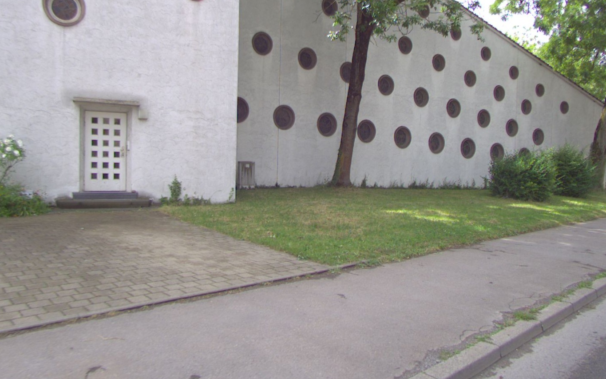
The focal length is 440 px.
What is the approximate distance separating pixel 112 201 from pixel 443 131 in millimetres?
16173

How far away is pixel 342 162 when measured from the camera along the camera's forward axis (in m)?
17.2

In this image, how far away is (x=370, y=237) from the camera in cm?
815

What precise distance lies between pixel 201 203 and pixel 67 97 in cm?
429

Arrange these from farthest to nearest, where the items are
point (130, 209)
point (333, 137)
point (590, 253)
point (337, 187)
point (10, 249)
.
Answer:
point (333, 137) > point (337, 187) > point (130, 209) > point (590, 253) > point (10, 249)

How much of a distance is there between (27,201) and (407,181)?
1589 centimetres

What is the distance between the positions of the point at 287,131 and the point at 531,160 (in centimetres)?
937

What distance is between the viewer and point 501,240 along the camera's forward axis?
8972 millimetres

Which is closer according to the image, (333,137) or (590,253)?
(590,253)

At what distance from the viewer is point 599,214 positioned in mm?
15271

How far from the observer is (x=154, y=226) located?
8.34 metres

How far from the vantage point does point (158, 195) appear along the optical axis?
1167 centimetres

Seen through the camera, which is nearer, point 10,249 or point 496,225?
point 10,249

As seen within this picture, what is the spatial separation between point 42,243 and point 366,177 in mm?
15221

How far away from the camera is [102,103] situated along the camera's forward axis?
1087cm

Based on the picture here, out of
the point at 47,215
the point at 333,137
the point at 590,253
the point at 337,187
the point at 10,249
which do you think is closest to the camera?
the point at 10,249

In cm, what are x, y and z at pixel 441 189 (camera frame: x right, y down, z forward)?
(595, -2, 1971)

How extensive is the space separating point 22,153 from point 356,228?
7664 millimetres

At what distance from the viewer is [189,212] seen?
10.3 meters

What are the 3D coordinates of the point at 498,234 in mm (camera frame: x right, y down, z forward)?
(4113, 906, 9746)

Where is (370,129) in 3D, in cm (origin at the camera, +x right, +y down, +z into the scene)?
(300, -262, 2016)

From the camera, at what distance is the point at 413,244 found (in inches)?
306

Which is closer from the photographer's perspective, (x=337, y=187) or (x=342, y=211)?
(x=342, y=211)
